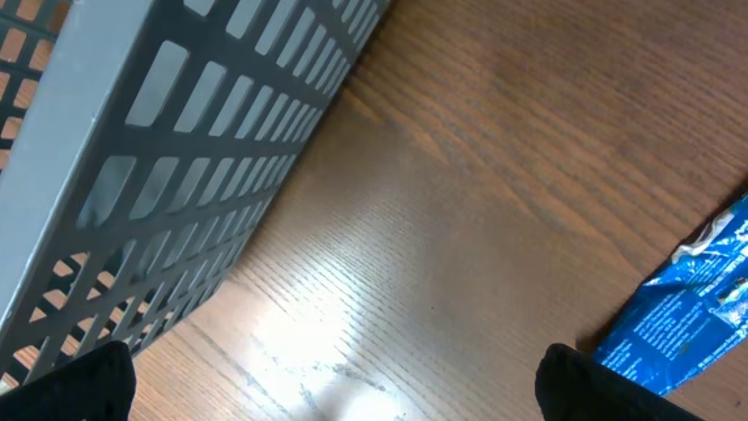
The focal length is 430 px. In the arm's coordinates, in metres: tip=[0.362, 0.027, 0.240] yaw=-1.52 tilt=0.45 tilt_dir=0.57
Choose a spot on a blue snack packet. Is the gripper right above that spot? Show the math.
Blue snack packet: at (683, 322)
Going straight down, the gripper lands at: (403, 237)
Gap right in the image ≈ 0.184 m
Gap up in the image ≈ -0.045 m
Image right, in the arm's axes = (cos(yaw), sin(yaw)) = (cos(-1.52), sin(-1.52)) = (0.051, -0.999)
Image up, in the arm's axes = (-sin(yaw), cos(yaw)) = (0.999, 0.051)
Move = gap right × image right + gap up × image up = 0.184 × (0.051, -0.999) + (-0.045) × (0.999, 0.051) = (-0.036, -0.186) m
New position = tip + move = (0.362, 0.027) + (-0.036, -0.186) = (0.326, -0.159) m
Length of the move = √((-0.036)² + (-0.186)²) = 0.189 m
Lined up (within 0.02 m)? 0.189 ≥ 0.02, so no
